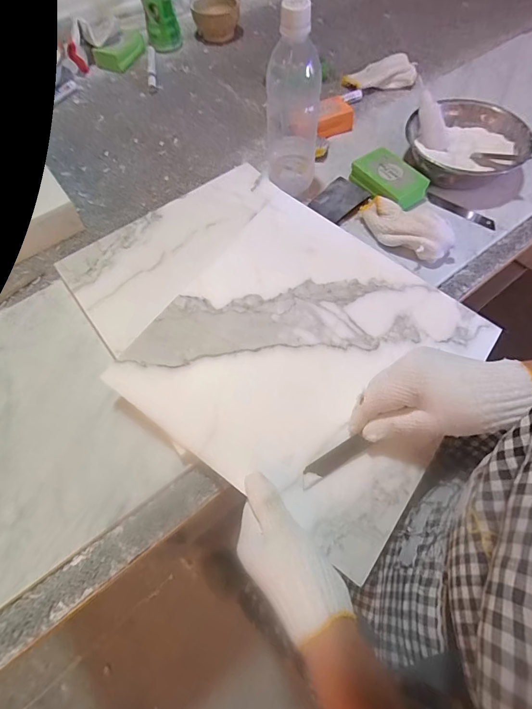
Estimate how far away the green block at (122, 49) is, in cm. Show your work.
Opposite edges: (96, 66), (145, 40)
True size ≈ 11.1 cm
Size in the image = √((145 - 96)² + (66 - 40)²) = 55 px
Focal length ≈ 370 px
Depth = focal length · true size / size in the image = 370 · 11.1 / 55 = 74.7 cm
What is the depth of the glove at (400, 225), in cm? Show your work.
Opposite edges: (361, 209), (453, 246)
True size ≈ 12.5 cm
Size in the image = √((453 - 361)² + (246 - 209)²) = 99 px
Depth = focal length · true size / size in the image = 370 · 12.5 / 99 = 46.7 cm
